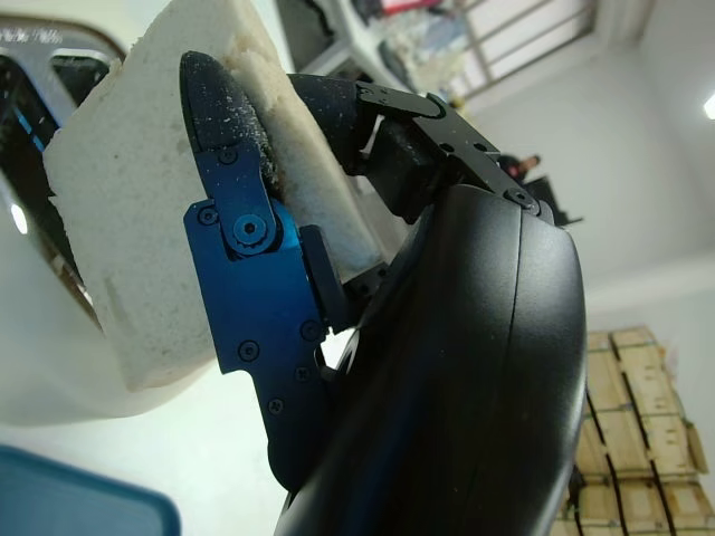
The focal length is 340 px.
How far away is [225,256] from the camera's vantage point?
0.073 meters

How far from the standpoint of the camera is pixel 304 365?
0.070 meters

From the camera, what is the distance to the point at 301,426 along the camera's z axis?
0.222ft

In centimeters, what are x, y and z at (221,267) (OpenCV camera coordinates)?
(-2.7, 0.1, 7.2)

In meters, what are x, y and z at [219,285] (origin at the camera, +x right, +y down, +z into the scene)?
(-0.027, 0.005, 0.072)

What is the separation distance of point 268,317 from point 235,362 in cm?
1.1

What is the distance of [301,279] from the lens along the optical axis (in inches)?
2.85

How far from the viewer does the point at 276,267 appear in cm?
7.2

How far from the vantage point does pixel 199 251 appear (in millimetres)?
73

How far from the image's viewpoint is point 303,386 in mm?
69

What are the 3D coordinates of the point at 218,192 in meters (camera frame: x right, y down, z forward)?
(-0.028, -0.015, 0.073)

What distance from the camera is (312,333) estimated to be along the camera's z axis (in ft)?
0.234

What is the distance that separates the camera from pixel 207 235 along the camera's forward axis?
0.240 feet
